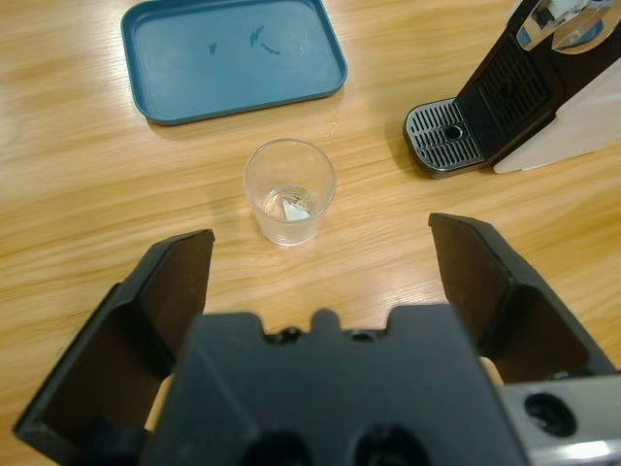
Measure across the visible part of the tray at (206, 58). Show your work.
Actual span: about 24.2 cm
Opposite edges: (128, 68), (333, 31)
Apparent span = sqrt((333 - 128)^2 + (68 - 31)^2) = 208 px
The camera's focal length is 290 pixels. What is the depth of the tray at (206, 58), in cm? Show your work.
Distance = focal length * actual span / apparent span = 290 * 24.2 / 208 = 33.7 cm
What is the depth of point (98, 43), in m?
0.324
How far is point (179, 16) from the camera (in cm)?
34.2
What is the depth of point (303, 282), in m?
0.288
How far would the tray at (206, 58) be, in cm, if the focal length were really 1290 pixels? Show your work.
Distance = focal length * actual span / apparent span = 1290 * 24.2 / 208 = 150.1 cm
